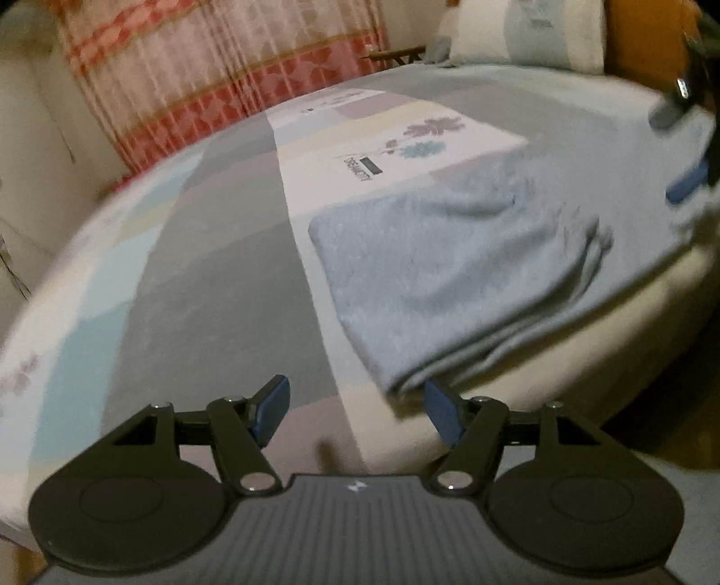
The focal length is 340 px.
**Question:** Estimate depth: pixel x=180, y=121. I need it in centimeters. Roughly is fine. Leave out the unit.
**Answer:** 192

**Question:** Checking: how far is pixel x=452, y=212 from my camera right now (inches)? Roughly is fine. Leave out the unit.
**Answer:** 11

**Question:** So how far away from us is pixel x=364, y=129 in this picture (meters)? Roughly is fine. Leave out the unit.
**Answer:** 0.57

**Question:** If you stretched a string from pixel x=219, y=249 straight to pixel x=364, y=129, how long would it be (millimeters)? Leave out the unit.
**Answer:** 373

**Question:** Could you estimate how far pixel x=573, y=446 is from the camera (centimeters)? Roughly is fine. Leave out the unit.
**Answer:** 6

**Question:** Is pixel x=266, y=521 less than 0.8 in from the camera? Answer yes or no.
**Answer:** no

